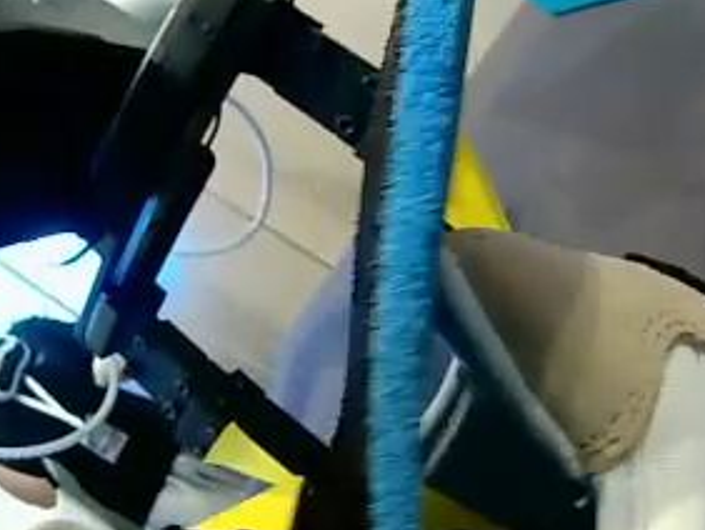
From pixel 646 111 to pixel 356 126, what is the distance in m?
0.223

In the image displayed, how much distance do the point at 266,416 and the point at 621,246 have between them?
17.8 centimetres

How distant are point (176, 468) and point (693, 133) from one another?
4.546 feet

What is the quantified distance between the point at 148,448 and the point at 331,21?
1.297 meters

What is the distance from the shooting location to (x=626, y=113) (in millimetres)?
281

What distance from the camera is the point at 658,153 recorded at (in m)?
0.232

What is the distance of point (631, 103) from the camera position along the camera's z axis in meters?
0.280

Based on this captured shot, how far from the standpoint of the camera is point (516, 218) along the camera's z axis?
35.0cm

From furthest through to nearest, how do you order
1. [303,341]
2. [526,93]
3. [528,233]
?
[303,341]
[526,93]
[528,233]

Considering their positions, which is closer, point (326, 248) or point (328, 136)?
point (328, 136)

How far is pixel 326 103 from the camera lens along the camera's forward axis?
0.126m

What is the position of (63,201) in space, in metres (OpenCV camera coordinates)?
(-0.084, -0.019, 0.136)

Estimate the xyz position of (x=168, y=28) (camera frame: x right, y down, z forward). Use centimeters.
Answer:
(-4.8, -6.2, 12.3)

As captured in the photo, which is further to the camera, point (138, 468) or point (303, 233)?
point (303, 233)

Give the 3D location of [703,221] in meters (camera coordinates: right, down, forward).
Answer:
(0.143, -0.019, 0.180)

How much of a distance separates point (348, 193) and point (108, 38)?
161.1 centimetres

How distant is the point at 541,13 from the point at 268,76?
1.926ft

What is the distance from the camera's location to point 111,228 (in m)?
0.152

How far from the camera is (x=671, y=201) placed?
0.675 feet

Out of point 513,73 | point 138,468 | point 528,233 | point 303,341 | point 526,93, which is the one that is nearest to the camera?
point 528,233

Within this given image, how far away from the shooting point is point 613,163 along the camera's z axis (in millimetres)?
268

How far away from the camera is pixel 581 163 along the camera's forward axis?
1.001 feet
